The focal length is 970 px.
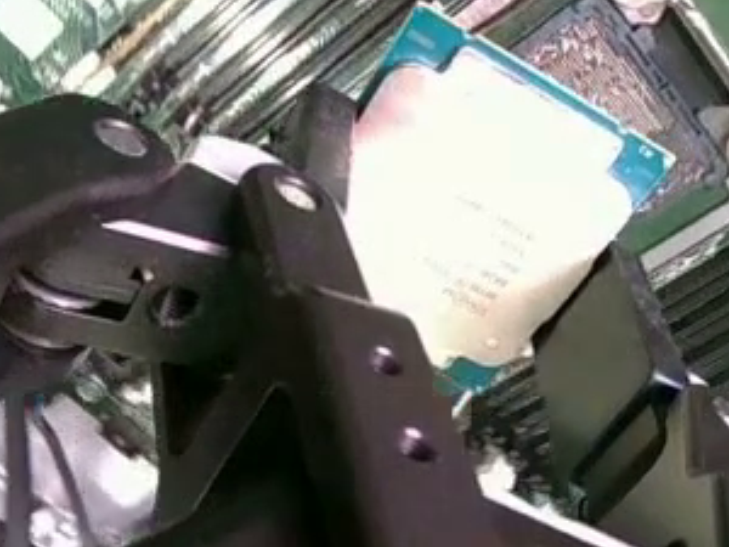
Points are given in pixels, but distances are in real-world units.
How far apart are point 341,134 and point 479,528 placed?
0.245 ft

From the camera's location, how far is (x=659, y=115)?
0.202 m

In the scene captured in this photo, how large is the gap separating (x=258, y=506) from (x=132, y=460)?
0.750ft

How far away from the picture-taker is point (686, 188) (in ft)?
0.691

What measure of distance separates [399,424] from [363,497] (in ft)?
0.034

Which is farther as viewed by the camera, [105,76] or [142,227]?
[105,76]

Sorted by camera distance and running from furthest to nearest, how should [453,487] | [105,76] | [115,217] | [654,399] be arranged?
[105,76] > [654,399] > [115,217] > [453,487]

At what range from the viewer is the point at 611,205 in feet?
0.489

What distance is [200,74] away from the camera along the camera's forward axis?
0.205 meters

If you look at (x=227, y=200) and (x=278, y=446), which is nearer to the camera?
(x=278, y=446)

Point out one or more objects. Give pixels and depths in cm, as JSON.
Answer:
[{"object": "cpu", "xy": [521, 181], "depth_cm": 14.7}]

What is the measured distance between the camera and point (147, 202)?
0.108m

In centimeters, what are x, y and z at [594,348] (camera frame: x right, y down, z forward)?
(3.5, 1.1, 14.6)

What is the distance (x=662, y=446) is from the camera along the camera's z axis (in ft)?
0.401

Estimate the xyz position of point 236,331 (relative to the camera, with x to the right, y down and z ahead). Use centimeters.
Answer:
(-1.5, 0.7, 11.2)

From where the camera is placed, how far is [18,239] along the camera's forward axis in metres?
0.090

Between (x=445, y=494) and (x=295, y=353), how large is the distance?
21 millimetres

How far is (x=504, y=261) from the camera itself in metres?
0.154
